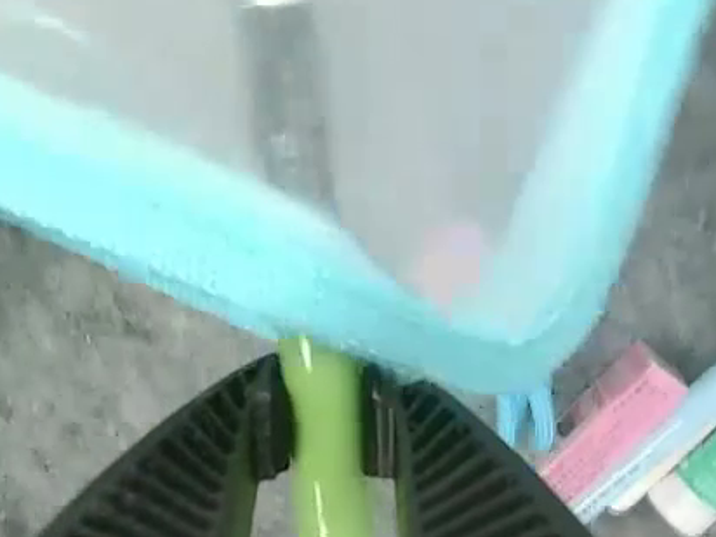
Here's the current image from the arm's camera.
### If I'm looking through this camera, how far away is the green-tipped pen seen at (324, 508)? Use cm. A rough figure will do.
Roughly 13 cm.

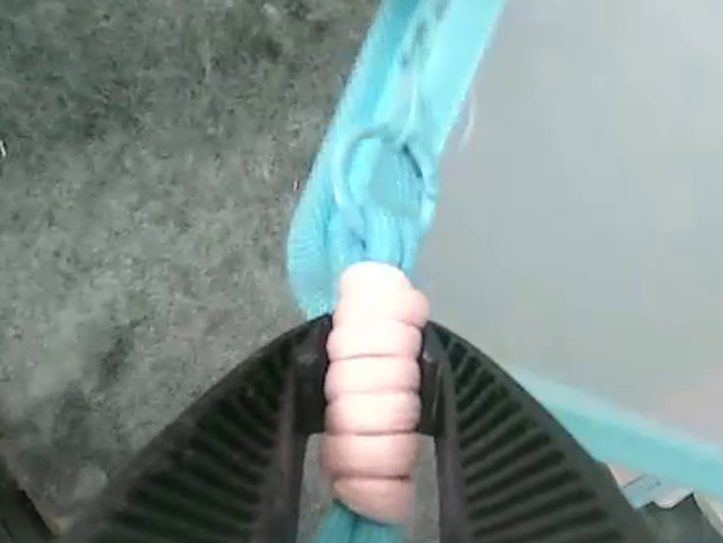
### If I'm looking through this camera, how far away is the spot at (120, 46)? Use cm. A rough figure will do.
Roughly 23 cm.

